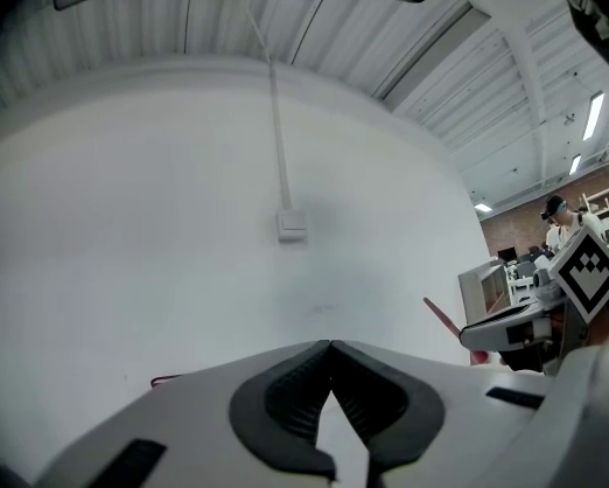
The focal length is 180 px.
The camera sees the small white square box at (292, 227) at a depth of 0.503 m.
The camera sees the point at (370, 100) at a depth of 1.100 m.
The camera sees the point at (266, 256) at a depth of 0.498 m.
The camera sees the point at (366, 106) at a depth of 1.034 m.
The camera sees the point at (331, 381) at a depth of 0.092 m.
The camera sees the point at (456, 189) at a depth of 1.233 m.
